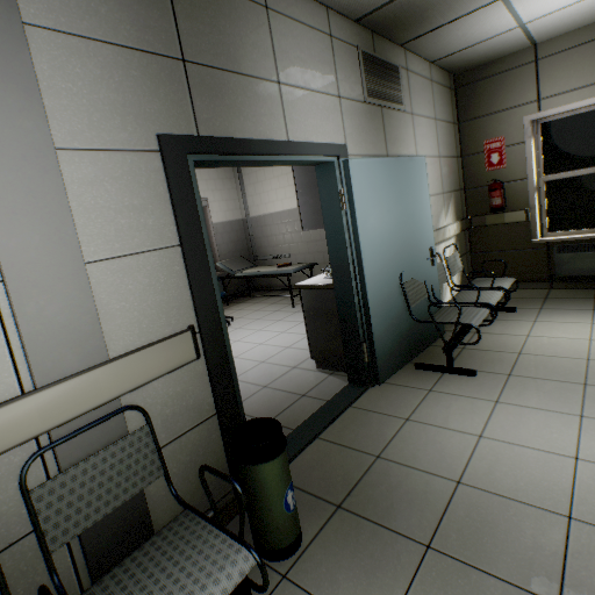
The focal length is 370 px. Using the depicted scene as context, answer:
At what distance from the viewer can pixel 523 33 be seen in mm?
4506

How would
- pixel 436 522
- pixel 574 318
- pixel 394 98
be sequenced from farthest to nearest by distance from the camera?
pixel 574 318
pixel 394 98
pixel 436 522

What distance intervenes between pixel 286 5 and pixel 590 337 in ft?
13.4

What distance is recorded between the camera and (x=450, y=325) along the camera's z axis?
482cm

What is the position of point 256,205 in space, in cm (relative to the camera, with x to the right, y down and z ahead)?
(-100, -219, 860)

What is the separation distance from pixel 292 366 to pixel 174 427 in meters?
2.46

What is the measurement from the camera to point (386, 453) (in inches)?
103

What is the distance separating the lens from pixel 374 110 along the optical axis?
366 centimetres

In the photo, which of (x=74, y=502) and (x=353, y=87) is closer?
(x=74, y=502)

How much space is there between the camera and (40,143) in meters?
1.37

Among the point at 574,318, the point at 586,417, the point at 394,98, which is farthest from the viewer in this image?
the point at 574,318

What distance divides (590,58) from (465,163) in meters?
1.74

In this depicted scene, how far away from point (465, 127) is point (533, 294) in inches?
104

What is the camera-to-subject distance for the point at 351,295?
11.0 ft

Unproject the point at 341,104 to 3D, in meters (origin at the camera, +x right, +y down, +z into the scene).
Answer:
(0.37, -1.68, 3.18)

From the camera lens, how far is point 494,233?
589cm

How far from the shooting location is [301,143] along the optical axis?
2707 millimetres

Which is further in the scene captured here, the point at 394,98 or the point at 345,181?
the point at 394,98

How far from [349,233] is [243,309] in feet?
15.4

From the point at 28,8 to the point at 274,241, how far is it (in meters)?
7.23

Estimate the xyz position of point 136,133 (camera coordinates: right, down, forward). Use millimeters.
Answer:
(-791, -807, 1725)

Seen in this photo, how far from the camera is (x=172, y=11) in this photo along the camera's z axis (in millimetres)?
1871

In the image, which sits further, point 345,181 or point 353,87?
point 353,87
